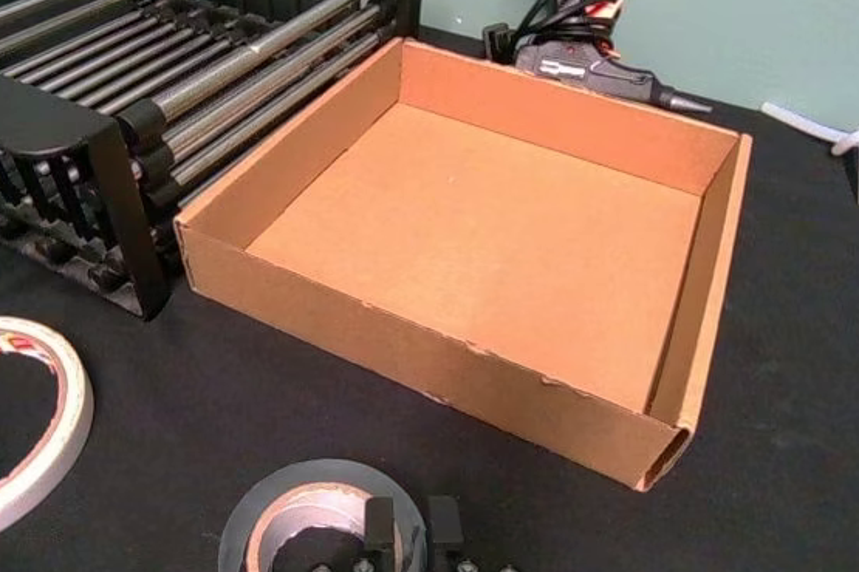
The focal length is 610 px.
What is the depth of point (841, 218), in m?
0.33
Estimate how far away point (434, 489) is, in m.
0.21
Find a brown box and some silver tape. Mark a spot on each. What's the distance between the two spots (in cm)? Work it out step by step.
Brown box: at (503, 238), depth ≈ 30.0 cm
Silver tape: at (321, 493), depth ≈ 18.8 cm
Gap in the image plane ≈ 12.3 cm
Depth gap = 30.0 - 18.8 = 11.2 cm
Distance = √(gap in the image plane² + depth gap²) = √(12.3² + 11.2²) = 16.6 cm
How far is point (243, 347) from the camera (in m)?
0.25
